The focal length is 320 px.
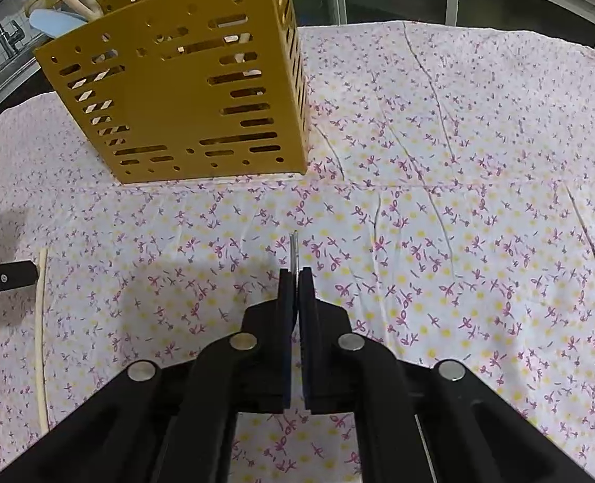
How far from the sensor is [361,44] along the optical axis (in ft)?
0.89

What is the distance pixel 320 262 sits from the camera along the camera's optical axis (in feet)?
0.56

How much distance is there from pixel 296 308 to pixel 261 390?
3.8 centimetres

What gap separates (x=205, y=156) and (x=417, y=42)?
23.6cm

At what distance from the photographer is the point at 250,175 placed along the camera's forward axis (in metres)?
0.21

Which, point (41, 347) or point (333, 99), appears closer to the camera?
point (41, 347)

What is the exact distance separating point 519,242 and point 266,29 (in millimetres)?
176

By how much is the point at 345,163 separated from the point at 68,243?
0.702ft

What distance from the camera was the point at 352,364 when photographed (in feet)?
0.25

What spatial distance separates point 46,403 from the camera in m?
0.14

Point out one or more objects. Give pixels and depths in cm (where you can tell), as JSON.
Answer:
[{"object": "loose chopstick", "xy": [40, 337], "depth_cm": 16.8}, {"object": "utensil holder", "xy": [186, 96], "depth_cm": 15.7}, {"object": "fork", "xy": [293, 248]}]

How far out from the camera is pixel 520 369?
0.12 metres

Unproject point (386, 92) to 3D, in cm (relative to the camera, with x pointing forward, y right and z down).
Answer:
(23.0, 7.2, -11.5)

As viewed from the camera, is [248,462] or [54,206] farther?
[54,206]

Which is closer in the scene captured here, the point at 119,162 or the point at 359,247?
the point at 359,247

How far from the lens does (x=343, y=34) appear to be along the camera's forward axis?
284 millimetres

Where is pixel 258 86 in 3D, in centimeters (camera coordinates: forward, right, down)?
(15.2, -2.0, -7.9)

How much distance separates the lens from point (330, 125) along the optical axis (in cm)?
22.2
